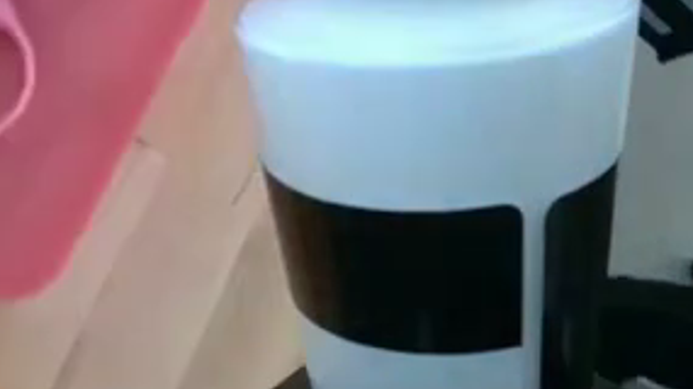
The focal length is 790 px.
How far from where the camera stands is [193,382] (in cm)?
33.2

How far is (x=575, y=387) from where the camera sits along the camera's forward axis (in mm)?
73

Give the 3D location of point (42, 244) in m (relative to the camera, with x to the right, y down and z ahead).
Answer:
(-0.118, 0.020, 0.310)

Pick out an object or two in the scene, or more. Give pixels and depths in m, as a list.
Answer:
- black label (414, 275): 0.064 m

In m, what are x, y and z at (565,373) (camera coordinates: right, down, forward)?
(0.020, 0.016, 0.071)

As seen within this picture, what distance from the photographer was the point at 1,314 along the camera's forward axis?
0.300 meters

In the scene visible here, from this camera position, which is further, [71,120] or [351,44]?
[71,120]

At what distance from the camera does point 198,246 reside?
1.124 feet

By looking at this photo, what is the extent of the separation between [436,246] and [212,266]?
291 mm

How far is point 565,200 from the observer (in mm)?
63

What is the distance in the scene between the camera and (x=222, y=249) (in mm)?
348

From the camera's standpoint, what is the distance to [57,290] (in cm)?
31.1

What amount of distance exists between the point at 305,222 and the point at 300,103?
1.1 centimetres

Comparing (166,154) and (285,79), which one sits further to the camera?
(166,154)

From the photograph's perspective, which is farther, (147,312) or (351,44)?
(147,312)

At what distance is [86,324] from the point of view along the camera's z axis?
12.40 inches

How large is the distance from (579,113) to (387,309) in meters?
0.022

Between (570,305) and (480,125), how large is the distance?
20mm
